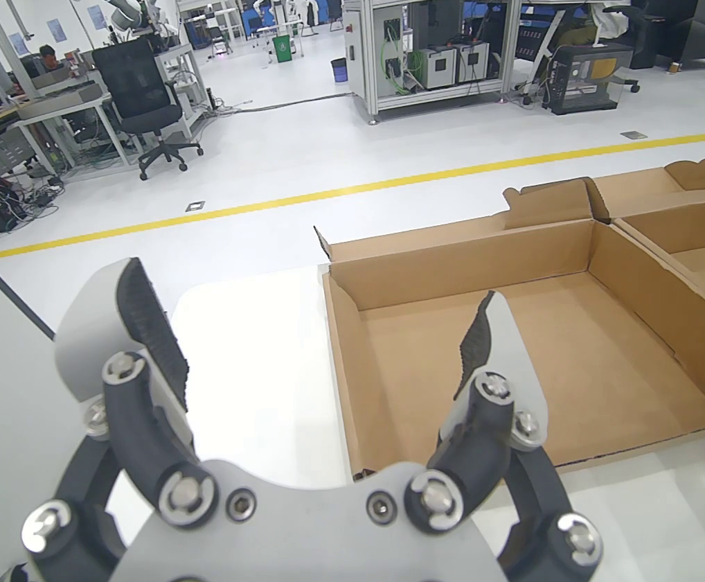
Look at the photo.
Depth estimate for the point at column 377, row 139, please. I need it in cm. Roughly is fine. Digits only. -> 272
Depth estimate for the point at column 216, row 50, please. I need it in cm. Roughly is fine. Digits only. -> 562
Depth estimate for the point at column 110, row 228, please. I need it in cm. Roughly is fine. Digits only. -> 221
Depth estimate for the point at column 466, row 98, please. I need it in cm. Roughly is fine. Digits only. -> 319
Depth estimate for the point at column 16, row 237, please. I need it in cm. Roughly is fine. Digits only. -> 230
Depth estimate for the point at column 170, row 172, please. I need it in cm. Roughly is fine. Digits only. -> 280
